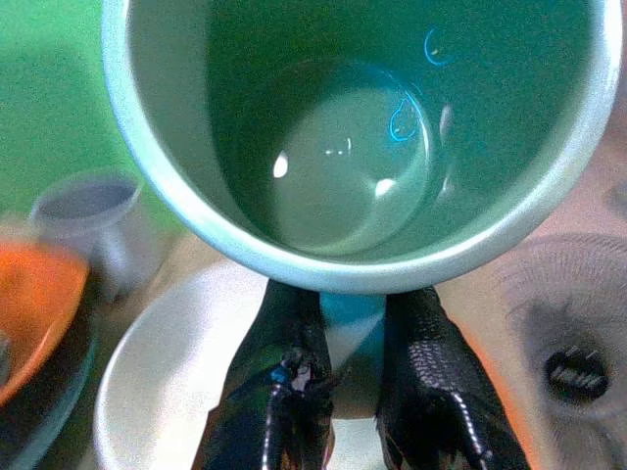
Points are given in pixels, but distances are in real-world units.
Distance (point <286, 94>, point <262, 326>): 7.2 centimeters
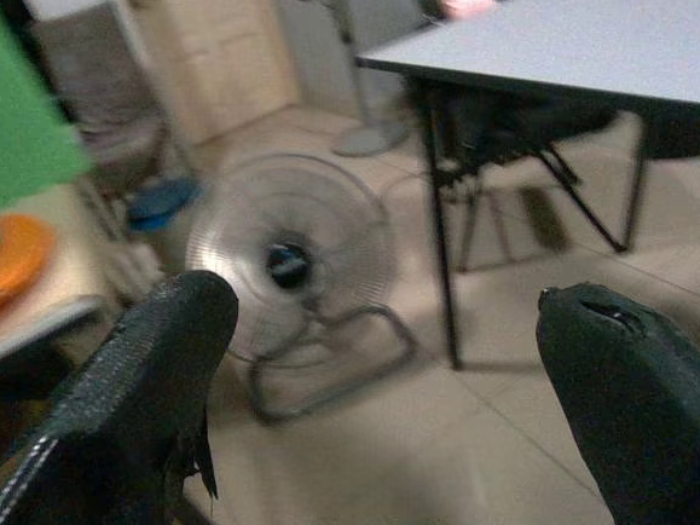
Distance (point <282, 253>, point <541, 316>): 84.3 centimeters
